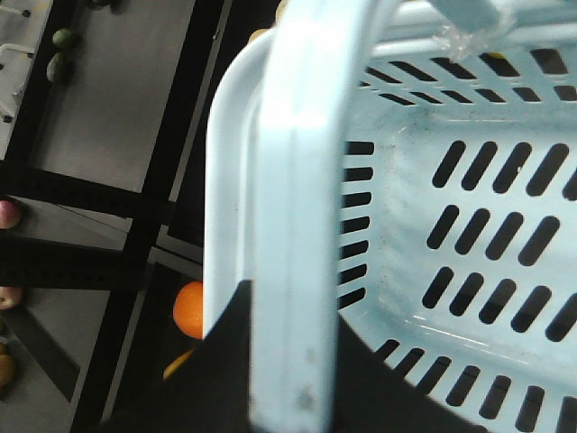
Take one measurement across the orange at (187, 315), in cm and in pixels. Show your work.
True span ≈ 7.9 cm
Edge pixels: (187, 284), (187, 335)
Span in pixels = 335 − 284 = 51 px
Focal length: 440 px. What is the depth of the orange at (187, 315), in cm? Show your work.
Distance = focal length × true span / span in pixels = 440 × 7.9 / 51 = 68.2 cm
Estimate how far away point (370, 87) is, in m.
0.24
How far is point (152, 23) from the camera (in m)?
1.10
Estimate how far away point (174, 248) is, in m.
0.79
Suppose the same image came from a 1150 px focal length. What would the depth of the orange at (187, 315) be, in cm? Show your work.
Distance = focal length × true span / span in pixels = 1150 × 7.9 / 51 = 178.1 cm
